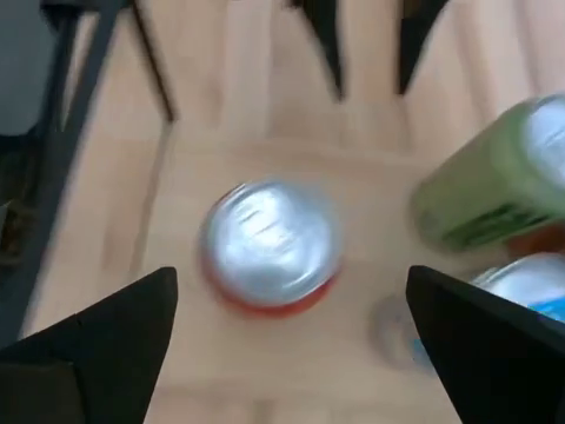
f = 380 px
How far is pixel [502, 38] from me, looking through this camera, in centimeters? About 42.4 cm.
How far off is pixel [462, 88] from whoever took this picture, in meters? About 0.397 m.
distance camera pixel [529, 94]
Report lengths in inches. About 15.9 in.
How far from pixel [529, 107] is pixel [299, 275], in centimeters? About 15.7 cm.
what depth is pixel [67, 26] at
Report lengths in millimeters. About 371 mm.
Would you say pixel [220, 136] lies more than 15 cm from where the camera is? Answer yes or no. Yes.
